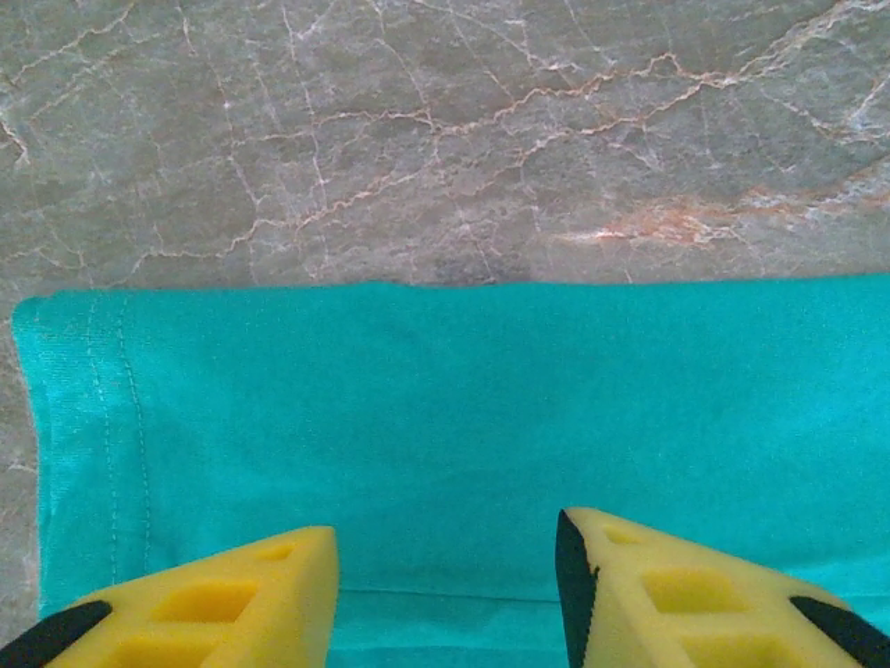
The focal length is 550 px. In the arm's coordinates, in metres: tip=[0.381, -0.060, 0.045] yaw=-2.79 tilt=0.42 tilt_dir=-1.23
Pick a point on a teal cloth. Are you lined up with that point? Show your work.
Teal cloth: pixel (431, 423)
Where the gripper would land: (445, 496)
Error right in the picture ≈ -0.003 m
Error up in the picture ≈ 0.016 m
Picture right, in the arm's axes = (cos(yaw), sin(yaw)) = (cos(-2.79), sin(-2.79)) = (-0.939, -0.344)
Picture up, in the arm's axes = (-sin(yaw), cos(yaw)) = (0.344, -0.939)
Move = error right · picture right + error up · picture up = -0.003 · (-0.939, -0.344) + 0.016 · (0.344, -0.939) = (0.008, -0.014) m
Goal = tip + move = (0.381, -0.060) + (0.008, -0.014) = (0.389, -0.074) m
Distance to move = √(0.008² + (-0.014)²) = 0.016 m
Lined up (within 0.02 m)? 0.016 < 0.02, so yes
